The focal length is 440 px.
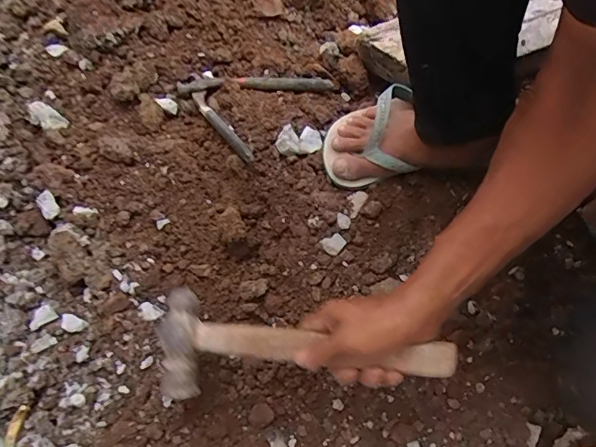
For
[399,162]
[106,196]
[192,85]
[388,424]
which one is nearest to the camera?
[388,424]

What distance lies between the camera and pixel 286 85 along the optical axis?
67.8 centimetres

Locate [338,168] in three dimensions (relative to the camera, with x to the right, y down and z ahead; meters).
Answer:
(0.057, -0.069, 0.591)

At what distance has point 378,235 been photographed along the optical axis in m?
0.569

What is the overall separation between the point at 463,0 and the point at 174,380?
45.1 cm

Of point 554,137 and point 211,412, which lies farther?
point 211,412

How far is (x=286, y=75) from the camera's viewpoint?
0.691 m

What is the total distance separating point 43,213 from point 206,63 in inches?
12.23

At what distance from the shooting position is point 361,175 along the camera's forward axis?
590 mm

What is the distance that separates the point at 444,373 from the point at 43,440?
0.449 m

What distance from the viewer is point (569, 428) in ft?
1.502

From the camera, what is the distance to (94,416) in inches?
21.00

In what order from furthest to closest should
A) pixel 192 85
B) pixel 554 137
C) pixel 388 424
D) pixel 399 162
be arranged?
pixel 192 85 → pixel 399 162 → pixel 388 424 → pixel 554 137

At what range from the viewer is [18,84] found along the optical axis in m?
0.688

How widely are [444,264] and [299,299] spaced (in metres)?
0.237

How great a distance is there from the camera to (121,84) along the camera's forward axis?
674mm

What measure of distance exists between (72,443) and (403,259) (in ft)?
1.427

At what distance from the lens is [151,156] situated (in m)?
0.631

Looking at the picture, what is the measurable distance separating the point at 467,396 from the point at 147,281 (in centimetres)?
41.4

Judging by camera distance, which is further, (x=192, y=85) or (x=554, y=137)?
(x=192, y=85)

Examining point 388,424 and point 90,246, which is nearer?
point 388,424

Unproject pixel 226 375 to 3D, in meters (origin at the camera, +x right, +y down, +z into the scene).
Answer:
(-0.089, 0.199, 0.580)

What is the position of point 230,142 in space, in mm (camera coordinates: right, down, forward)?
(-79, -98, 596)
